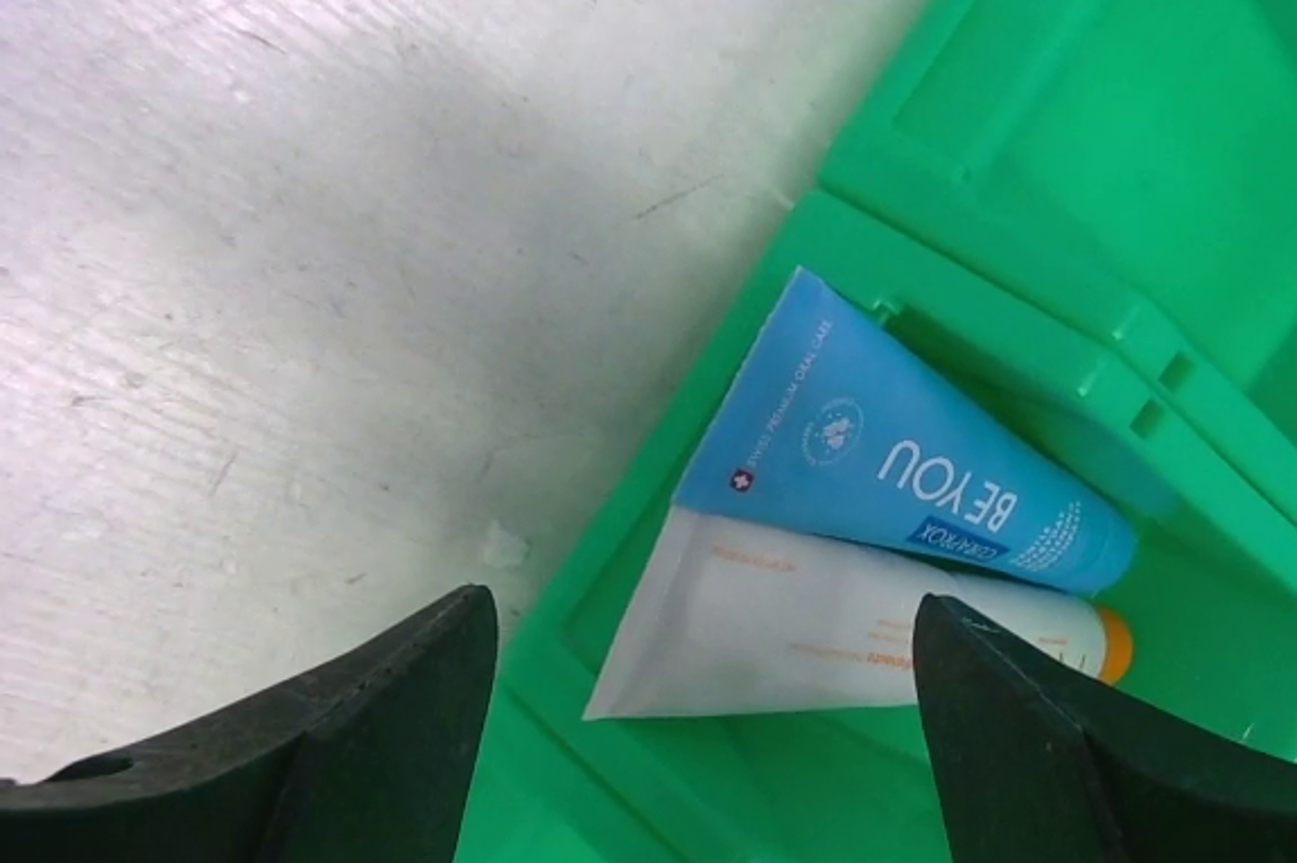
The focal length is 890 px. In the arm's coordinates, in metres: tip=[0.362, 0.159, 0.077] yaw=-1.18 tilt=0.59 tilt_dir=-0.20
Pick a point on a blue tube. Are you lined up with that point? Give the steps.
Blue tube: pixel (837, 437)
Where the gripper would land: (634, 516)
Gap right in the image ≈ 0.035 m
Gap up in the image ≈ 0.020 m
Image right, in the arm's axes = (cos(yaw), sin(yaw)) = (cos(-1.18), sin(-1.18)) = (0.381, -0.925)
Image up, in the arm's axes = (-sin(yaw), cos(yaw)) = (0.925, 0.381)
Move = gap right × image right + gap up × image up = 0.035 × (0.381, -0.925) + 0.020 × (0.925, 0.381) = (0.032, -0.025) m
Goal = tip + move = (0.362, 0.159) + (0.032, -0.025) = (0.394, 0.134) m
Length of the move = √(0.032² + (-0.025)²) = 0.041 m
Lined up (within 0.02 m)? 0.041 ≥ 0.02, so no
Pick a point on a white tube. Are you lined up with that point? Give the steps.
White tube: pixel (751, 617)
Where the gripper would land: (634, 516)
Gap right in the image ≈ 0.020 m
Gap up in the image ≈ -0.018 m
Image right, in the arm's axes = (cos(yaw), sin(yaw)) = (cos(-1.18), sin(-1.18)) = (0.381, -0.925)
Image up, in the arm's axes = (-sin(yaw), cos(yaw)) = (0.925, 0.381)
Move = gap right × image right + gap up × image up = 0.020 × (0.381, -0.925) + (-0.018) × (0.925, 0.381) = (-0.009, -0.025) m
Goal = tip + move = (0.362, 0.159) + (-0.009, -0.025) = (0.353, 0.134) m
Length of the move = √((-0.009)² + (-0.025)²) = 0.027 m
Lined up (within 0.02 m)? 0.027 ≥ 0.02, so no
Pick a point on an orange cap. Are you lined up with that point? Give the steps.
Orange cap: pixel (1117, 633)
Where the gripper would land: (634, 516)
Gap right in the image ≈ 0.145 m
Gap up in the image ≈ -0.060 m
Image right, in the arm's axes = (cos(yaw), sin(yaw)) = (cos(-1.18), sin(-1.18)) = (0.381, -0.925)
Image up, in the arm's axes = (-sin(yaw), cos(yaw)) = (0.925, 0.381)
Move = gap right × image right + gap up × image up = 0.145 × (0.381, -0.925) + (-0.060) × (0.925, 0.381) = (0.000, -0.157) m
Goal = tip + move = (0.362, 0.159) + (0.000, -0.157) = (0.362, 0.002) m
Length of the move = √(0.000² + (-0.157)²) = 0.157 m
Lined up (within 0.02 m)? 0.157 ≥ 0.02, so no
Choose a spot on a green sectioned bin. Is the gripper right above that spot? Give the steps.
Green sectioned bin: pixel (1182, 150)
Where the gripper would land: (634, 516)
Gap right in the image ≈ 0.162 m
Gap up in the image ≈ 0.072 m
Image right, in the arm's axes = (cos(yaw), sin(yaw)) = (cos(-1.18), sin(-1.18)) = (0.381, -0.925)
Image up, in the arm's axes = (-sin(yaw), cos(yaw)) = (0.925, 0.381)
Move = gap right × image right + gap up × image up = 0.162 × (0.381, -0.925) + 0.072 × (0.925, 0.381) = (0.128, -0.122) m
Goal = tip + move = (0.362, 0.159) + (0.128, -0.122) = (0.490, 0.037) m
Length of the move = √(0.128² + (-0.122)²) = 0.177 m
Lined up (within 0.02 m)? 0.177 ≥ 0.02, so no
